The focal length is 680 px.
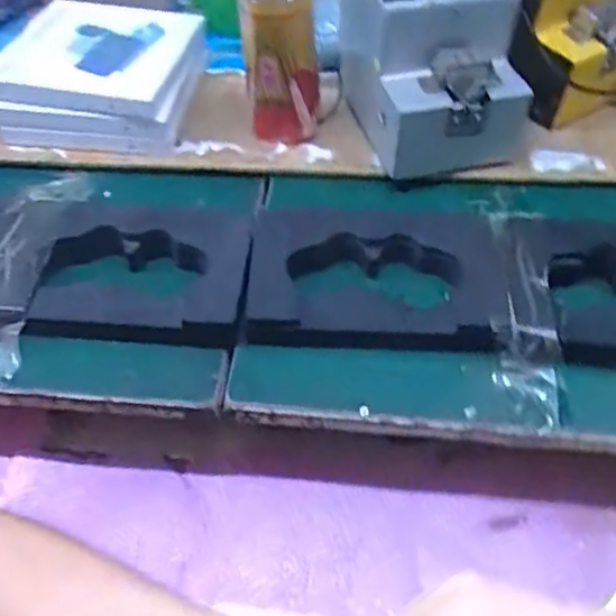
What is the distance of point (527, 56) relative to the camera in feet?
2.03

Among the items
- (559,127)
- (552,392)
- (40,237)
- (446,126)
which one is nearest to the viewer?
(552,392)

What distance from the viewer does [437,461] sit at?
1.875 feet

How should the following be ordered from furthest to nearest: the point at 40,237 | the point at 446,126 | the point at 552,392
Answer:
the point at 446,126, the point at 40,237, the point at 552,392

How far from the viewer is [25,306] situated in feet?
1.71

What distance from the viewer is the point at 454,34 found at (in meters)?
0.60

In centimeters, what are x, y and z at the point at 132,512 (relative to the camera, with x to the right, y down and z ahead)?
(-14.1, 16.4, 54.6)

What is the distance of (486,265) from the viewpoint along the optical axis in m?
0.55

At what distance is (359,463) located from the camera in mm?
576

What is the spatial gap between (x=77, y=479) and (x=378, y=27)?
463mm

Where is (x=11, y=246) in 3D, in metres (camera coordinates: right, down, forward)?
(-0.239, -0.050, 0.543)

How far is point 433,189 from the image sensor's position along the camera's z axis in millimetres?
625

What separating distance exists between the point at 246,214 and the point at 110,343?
16.4 cm

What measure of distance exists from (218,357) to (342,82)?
35.3 centimetres

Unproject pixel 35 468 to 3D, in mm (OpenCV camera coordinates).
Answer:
(-223, 131, 555)

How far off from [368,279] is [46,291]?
258mm

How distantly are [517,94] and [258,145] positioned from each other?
0.25 m

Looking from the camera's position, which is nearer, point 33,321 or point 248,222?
point 33,321

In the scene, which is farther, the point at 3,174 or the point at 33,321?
the point at 3,174

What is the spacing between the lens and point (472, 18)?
0.59 meters

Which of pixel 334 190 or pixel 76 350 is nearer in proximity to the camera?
pixel 76 350

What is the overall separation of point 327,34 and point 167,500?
0.54 metres

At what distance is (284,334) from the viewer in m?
0.51
